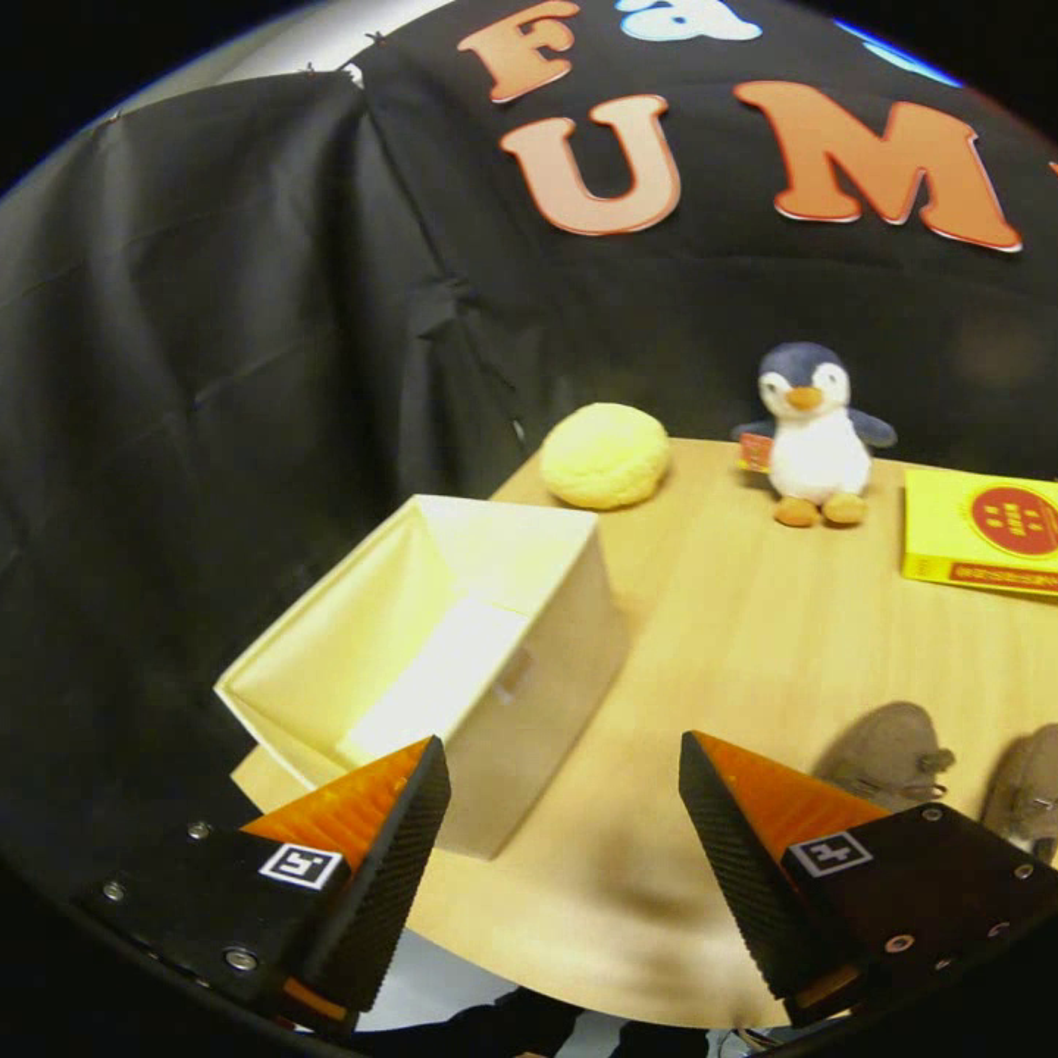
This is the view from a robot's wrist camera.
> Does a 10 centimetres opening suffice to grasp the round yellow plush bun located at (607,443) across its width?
No.
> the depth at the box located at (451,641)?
46.3 centimetres.
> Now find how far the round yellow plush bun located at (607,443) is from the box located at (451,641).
31.4 centimetres.
